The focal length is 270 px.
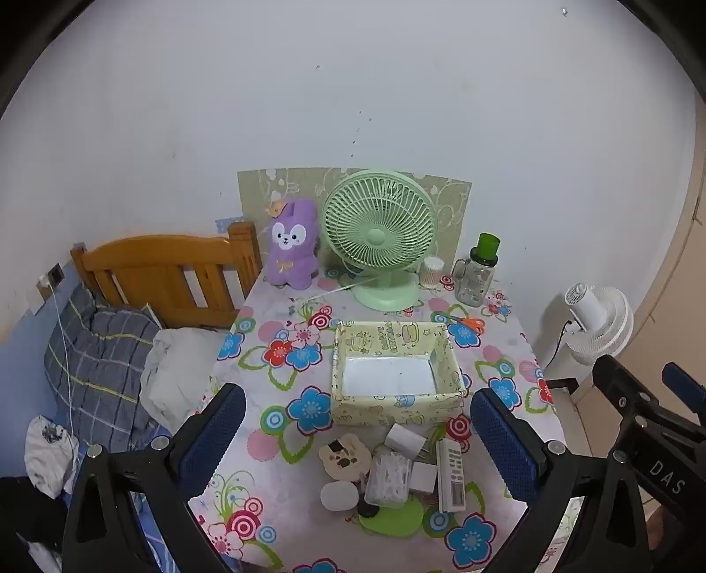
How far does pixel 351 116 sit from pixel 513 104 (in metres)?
0.40

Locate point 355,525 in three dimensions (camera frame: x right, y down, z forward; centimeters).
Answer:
(-0.1, 31.3, 29.9)

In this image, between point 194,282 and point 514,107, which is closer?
point 514,107

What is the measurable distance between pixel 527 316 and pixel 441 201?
57.7 centimetres

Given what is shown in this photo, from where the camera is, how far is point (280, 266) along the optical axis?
2.144 feet

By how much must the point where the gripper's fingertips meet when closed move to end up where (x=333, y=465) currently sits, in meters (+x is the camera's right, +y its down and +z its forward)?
(-0.035, 0.206, 0.234)

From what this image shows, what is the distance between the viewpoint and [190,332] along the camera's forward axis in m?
0.64

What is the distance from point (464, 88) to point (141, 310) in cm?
127.1

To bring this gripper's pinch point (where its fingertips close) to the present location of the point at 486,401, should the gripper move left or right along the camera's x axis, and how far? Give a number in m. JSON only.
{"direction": "right", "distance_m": 0.053}

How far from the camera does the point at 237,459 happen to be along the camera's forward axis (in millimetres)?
361

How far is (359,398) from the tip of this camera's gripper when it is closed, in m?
0.24

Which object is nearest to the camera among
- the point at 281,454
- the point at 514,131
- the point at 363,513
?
the point at 363,513

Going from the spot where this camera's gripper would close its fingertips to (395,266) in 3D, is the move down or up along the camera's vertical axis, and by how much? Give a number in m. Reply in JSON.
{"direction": "up", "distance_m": 0.119}

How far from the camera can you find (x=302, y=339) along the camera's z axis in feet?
1.86

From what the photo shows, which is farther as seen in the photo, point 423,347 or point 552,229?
point 552,229

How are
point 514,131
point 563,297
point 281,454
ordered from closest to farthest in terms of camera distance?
point 281,454 < point 514,131 < point 563,297

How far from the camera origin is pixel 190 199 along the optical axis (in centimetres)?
63.1

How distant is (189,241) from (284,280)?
339 millimetres

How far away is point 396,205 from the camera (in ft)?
1.40

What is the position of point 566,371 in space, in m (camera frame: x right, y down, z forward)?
(1.182, 0.355, 1.160)

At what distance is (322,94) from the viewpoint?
0.47 m

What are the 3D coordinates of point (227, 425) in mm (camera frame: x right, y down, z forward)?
(-51, 46, 90)

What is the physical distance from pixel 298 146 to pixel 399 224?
337 mm

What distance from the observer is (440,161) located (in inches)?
22.26

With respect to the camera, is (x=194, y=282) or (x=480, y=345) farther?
(x=194, y=282)

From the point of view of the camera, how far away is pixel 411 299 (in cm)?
66.3

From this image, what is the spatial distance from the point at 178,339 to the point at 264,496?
49.5cm
